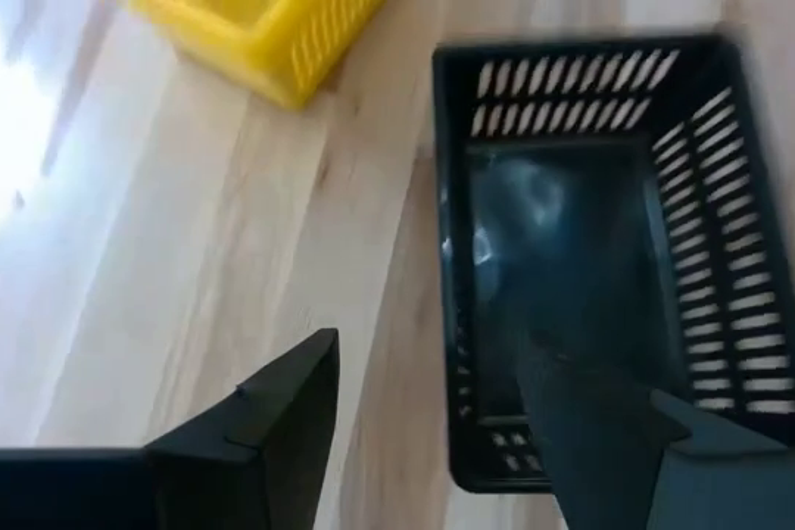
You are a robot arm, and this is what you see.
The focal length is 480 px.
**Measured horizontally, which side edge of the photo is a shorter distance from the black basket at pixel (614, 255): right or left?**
right

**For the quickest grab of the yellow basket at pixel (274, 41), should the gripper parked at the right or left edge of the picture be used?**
left

